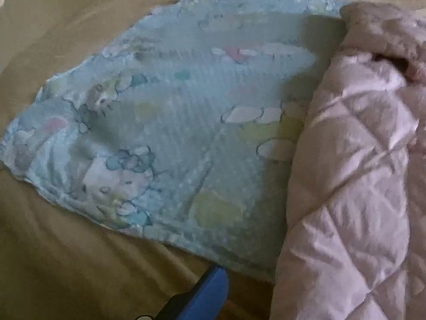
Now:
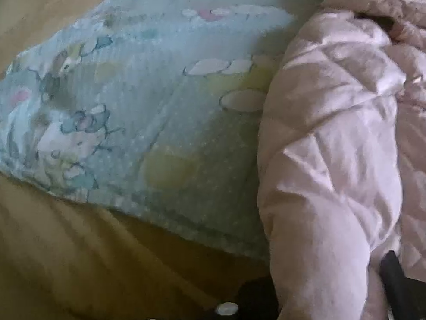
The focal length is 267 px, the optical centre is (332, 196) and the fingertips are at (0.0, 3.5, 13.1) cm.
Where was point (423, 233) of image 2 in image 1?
out of view
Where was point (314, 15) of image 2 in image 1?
[335, 59]
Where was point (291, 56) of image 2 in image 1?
[316, 110]
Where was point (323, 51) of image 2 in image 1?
[344, 103]
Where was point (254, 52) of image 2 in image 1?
[283, 98]
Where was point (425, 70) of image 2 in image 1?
out of view
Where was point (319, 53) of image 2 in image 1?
[341, 105]
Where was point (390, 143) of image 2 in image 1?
[398, 195]
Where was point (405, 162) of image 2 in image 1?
[414, 208]
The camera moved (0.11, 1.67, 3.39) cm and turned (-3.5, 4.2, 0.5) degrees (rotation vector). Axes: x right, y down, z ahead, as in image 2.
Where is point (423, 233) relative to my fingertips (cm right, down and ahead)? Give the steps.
Same point in image 1: out of view, so can't triangulate
Estimated depth ≈ 13.7 cm
Right of the camera ≈ 4.9 cm
Down from the camera ≈ 2.0 cm
From the fingertips = (right, down, depth) - fingertips = (4.9, 2.0, 13.7) - (0.0, 3.5, 13.1) = (4.9, -1.5, 0.6) cm
Would closing now pinch that exact spot? maybe
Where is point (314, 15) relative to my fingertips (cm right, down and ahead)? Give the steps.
Same point in image 1: (335, 59)
Lens distortion: too large to triangulate
Estimated depth ≈ 23.0 cm
Right of the camera ≈ -1.9 cm
Down from the camera ≈ -18.8 cm
From the fingertips = (right, down, depth) - fingertips = (-1.9, -18.8, 23.0) - (0.0, 3.5, 13.1) = (-1.9, -22.3, 9.9) cm
Would closing now pinch that exact spot? no
